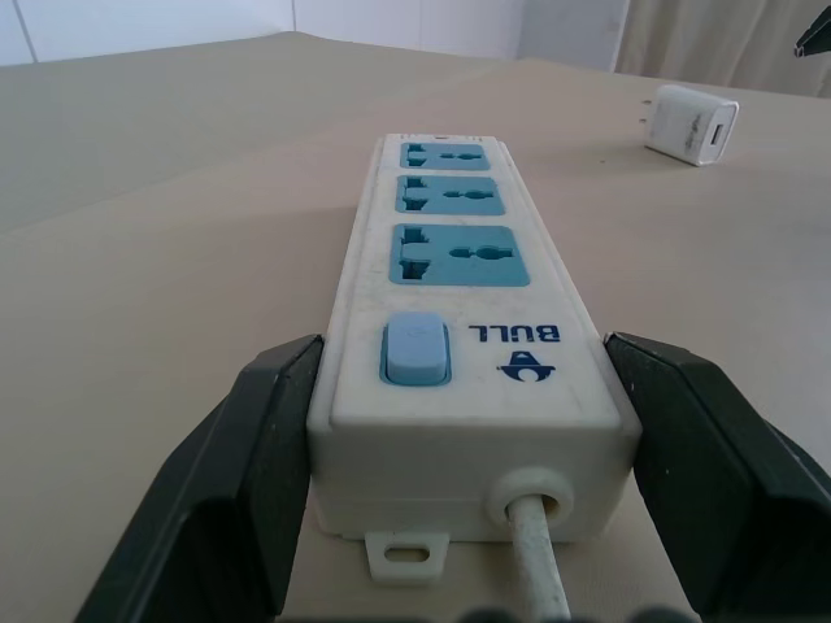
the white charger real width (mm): 50
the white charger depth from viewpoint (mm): 308
